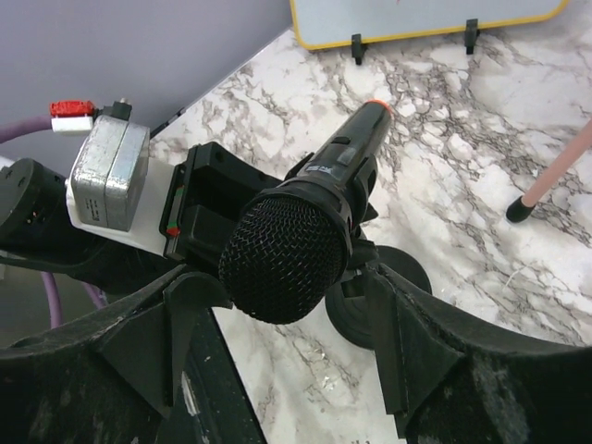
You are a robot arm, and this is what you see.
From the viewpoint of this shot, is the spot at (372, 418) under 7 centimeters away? no
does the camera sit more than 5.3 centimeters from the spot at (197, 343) yes
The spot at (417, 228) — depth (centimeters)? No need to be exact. 41
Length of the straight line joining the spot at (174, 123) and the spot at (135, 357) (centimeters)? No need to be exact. 65
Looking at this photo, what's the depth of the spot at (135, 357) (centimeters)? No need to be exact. 7
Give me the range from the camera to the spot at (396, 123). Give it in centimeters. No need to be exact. 47
